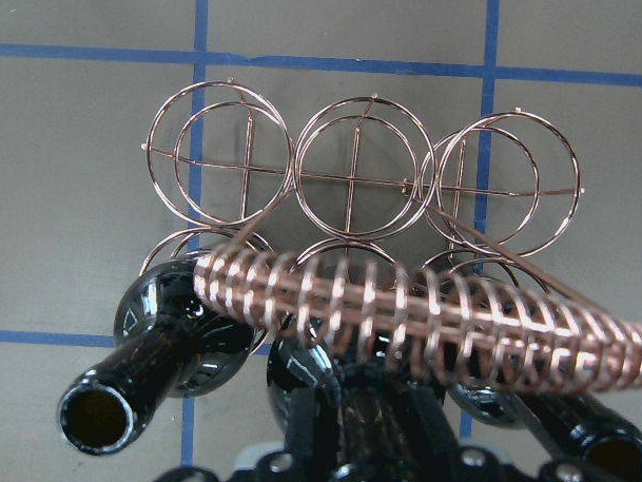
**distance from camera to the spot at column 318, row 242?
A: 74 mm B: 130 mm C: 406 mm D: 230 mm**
C

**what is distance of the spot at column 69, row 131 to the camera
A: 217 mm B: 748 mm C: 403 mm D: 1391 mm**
C

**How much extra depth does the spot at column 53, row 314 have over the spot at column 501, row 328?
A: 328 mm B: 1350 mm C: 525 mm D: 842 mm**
A

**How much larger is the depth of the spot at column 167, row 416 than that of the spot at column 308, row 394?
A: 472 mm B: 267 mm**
B

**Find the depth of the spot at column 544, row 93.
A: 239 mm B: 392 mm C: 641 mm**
B

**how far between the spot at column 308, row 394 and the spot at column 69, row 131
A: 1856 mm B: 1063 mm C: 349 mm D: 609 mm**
C

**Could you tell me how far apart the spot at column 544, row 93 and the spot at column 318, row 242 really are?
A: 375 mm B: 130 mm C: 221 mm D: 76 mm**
C

